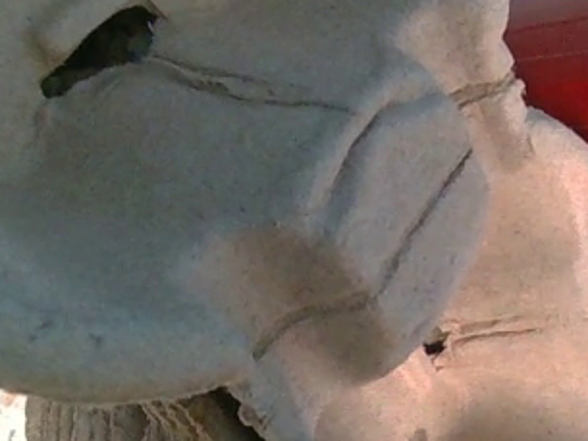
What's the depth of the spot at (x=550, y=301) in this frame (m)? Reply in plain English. 0.15 m.
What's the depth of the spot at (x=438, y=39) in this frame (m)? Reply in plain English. 0.11 m.
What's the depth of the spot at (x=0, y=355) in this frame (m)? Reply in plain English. 0.07 m.
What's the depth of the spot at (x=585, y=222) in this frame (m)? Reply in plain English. 0.14 m.
